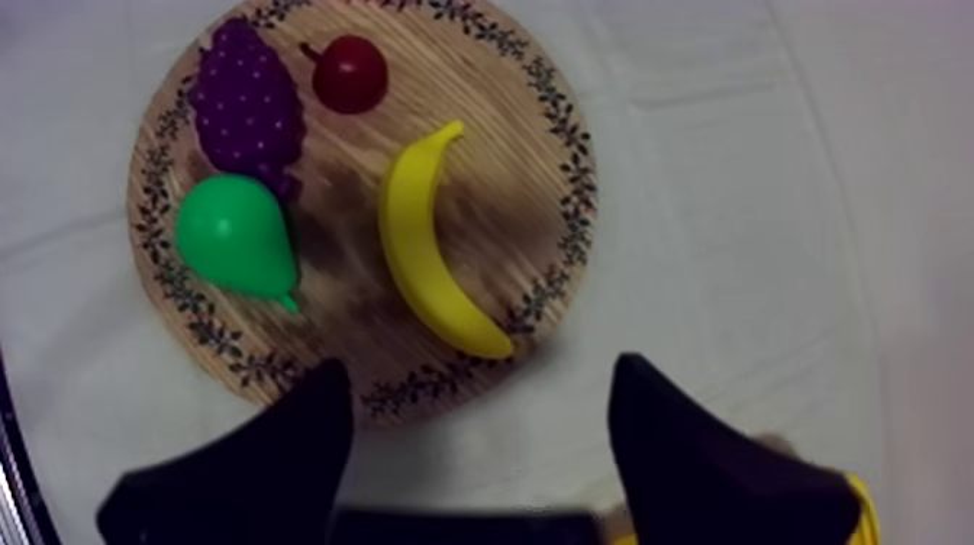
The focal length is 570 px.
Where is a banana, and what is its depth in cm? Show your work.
Location: (434, 296)
Endpoints: (413, 143), (459, 348)
Apparent span = √((459 - 413)² + (348 - 143)²) = 210 px
Physical span ≈ 12.3 cm
Distance = focal length · physical span / apparent span = 570 · 12.3 / 210 = 33.4 cm
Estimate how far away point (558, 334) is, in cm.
36.2
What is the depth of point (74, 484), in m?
0.276
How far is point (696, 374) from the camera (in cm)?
38.5
